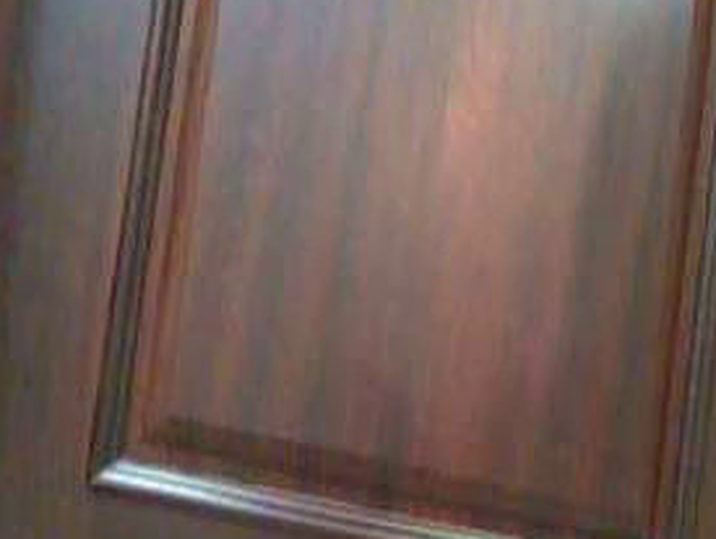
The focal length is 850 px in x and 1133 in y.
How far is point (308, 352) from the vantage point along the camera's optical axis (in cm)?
62.0

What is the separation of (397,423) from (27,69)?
316 mm

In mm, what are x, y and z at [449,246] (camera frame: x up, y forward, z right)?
(12, 631, 67)

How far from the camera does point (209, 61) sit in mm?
644

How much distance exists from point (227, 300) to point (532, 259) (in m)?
0.223

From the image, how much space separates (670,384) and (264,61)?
0.349m

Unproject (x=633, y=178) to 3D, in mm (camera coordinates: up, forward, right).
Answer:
(52, 638, 209)

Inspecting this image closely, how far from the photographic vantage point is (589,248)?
24.84 inches

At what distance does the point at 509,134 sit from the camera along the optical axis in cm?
64.1

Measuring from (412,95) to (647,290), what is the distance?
0.678ft

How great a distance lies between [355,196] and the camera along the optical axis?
635 millimetres

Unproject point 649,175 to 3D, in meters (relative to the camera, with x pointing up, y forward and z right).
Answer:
(0.053, 0.638, 0.221)

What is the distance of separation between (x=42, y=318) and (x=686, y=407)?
466 millimetres

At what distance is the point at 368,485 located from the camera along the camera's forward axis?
0.609 meters

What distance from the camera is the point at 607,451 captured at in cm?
61.2

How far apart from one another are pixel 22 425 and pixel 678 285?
47.8 cm

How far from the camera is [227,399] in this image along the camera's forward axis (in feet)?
2.020

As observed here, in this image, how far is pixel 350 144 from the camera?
639 millimetres
